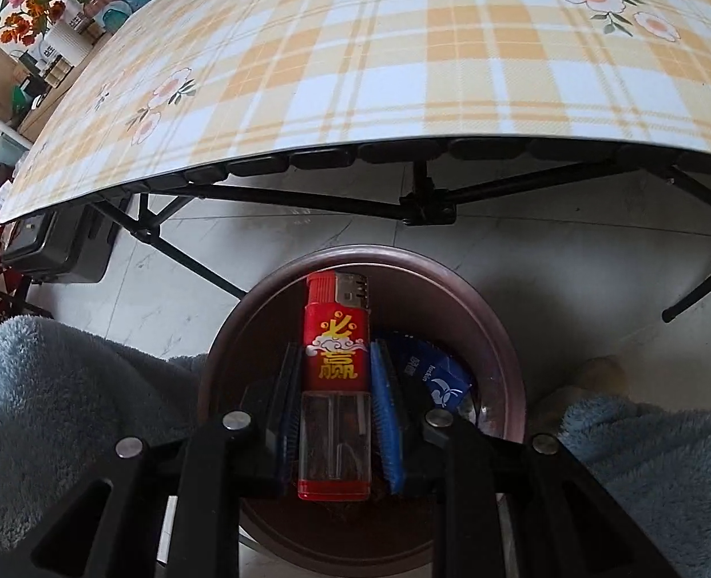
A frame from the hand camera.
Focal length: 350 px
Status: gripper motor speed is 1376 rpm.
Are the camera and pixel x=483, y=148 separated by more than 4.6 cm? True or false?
true
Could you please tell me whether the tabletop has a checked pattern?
Yes, it does.
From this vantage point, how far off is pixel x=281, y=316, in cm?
32.3
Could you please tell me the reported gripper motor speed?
The reported gripper motor speed is 1376 rpm.
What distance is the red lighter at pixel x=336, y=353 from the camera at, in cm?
11.9
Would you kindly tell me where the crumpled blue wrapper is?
The blue wrapper is inside the round brown bin.
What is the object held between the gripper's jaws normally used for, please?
It is normally used for making a small flame to light things.
